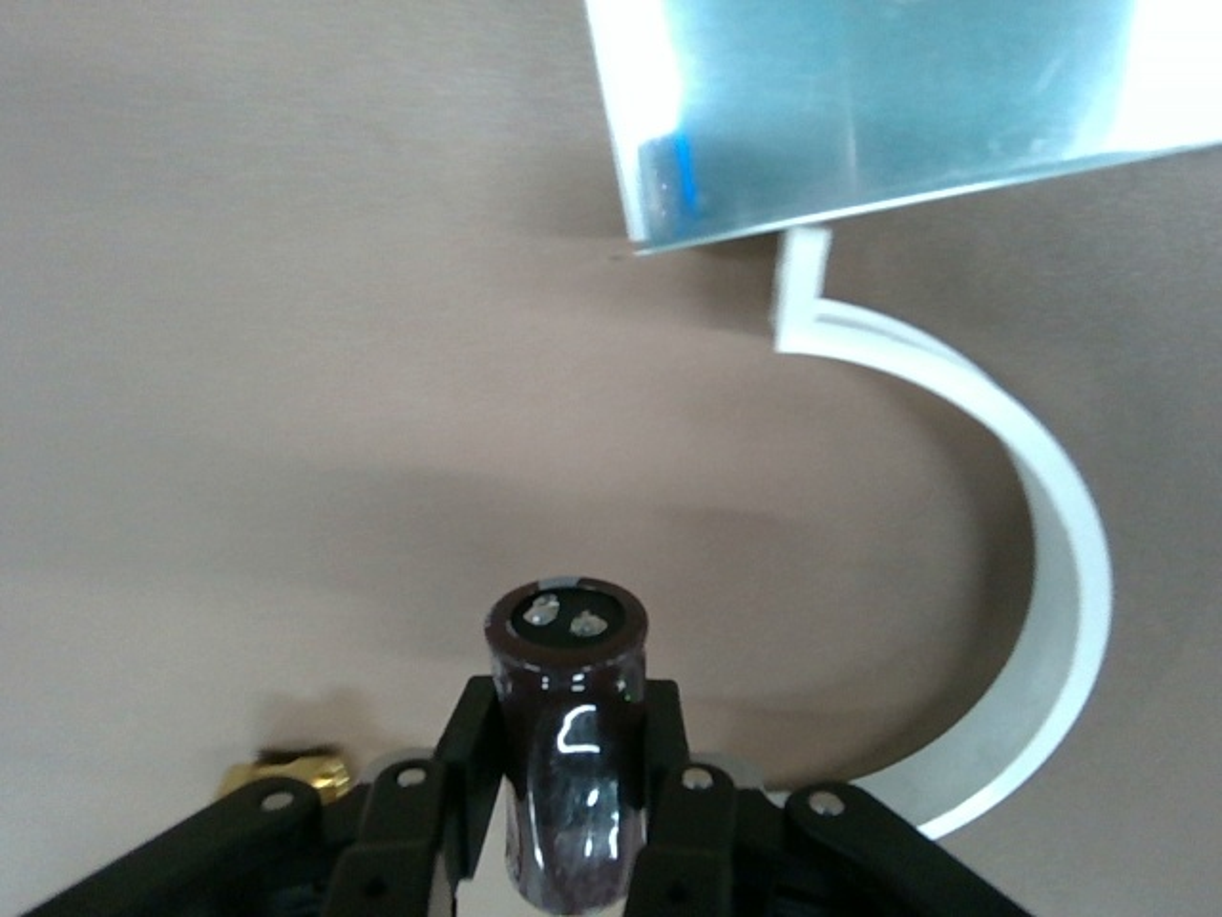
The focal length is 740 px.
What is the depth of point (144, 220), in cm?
18.7
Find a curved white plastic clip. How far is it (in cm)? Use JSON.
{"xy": [982, 759], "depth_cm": 20.1}
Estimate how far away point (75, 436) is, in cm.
21.4
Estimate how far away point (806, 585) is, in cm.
20.6
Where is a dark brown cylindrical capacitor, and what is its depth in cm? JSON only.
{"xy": [566, 639], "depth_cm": 13.4}
